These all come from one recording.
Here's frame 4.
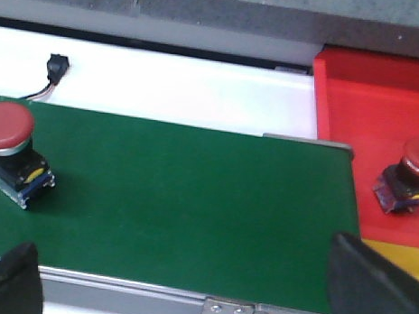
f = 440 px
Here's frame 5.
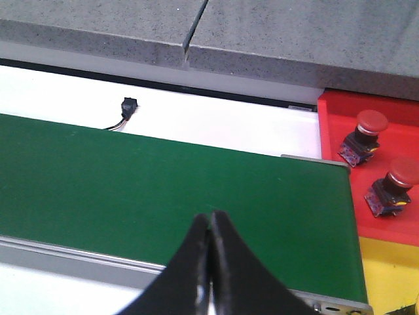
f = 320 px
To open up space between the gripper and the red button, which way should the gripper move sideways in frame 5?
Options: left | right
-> left
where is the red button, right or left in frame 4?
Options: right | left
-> left
